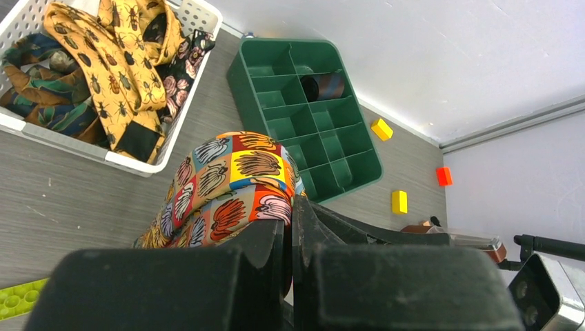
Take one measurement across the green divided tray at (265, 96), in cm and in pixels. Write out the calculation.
Actual size: about 31.1 cm
Edges: (272, 39), (332, 197)
Size in the image = sqrt((332 - 272)^2 + (197 - 39)^2) = 169 px
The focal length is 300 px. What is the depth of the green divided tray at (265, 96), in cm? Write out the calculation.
Distance = focal length * actual size / size in the image = 300 * 31.1 / 169 = 55.2 cm
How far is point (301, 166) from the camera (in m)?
0.591
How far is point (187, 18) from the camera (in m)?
0.490
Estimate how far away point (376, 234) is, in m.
0.219
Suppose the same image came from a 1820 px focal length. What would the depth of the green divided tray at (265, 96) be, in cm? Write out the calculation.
Distance = focal length * actual size / size in the image = 1820 * 31.1 / 169 = 334.9 cm
